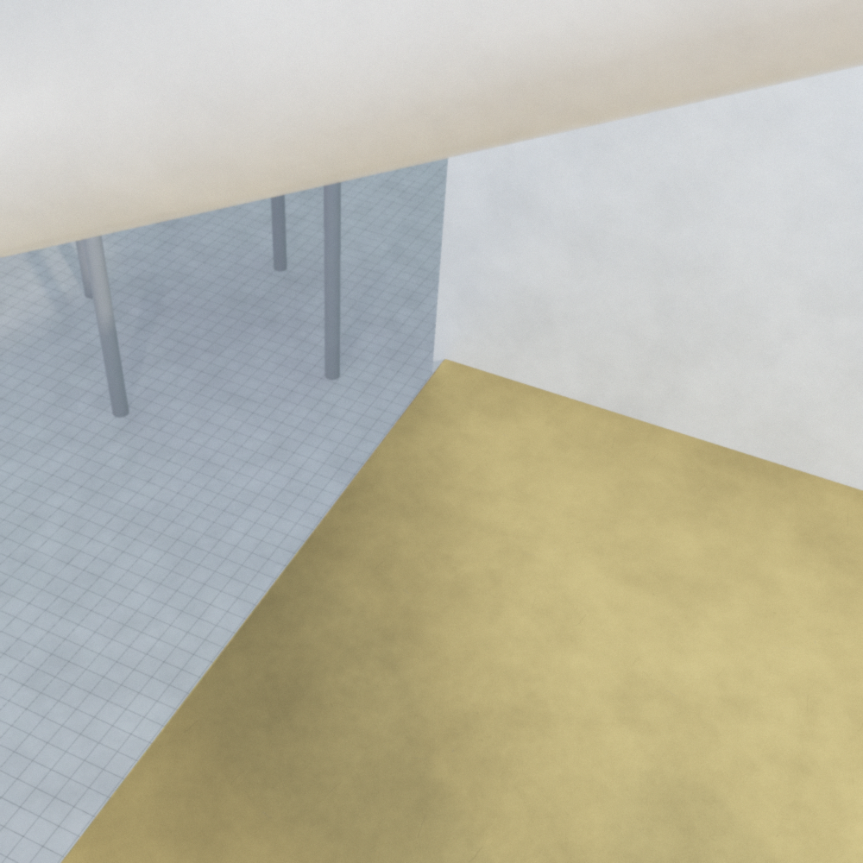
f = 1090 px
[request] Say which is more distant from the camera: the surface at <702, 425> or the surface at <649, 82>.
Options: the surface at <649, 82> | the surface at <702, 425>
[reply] the surface at <702, 425>
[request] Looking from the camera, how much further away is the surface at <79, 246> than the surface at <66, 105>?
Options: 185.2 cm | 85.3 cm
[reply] 185.2 cm
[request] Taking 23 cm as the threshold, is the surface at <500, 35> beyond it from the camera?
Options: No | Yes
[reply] No
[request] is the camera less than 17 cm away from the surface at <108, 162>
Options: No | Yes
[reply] No
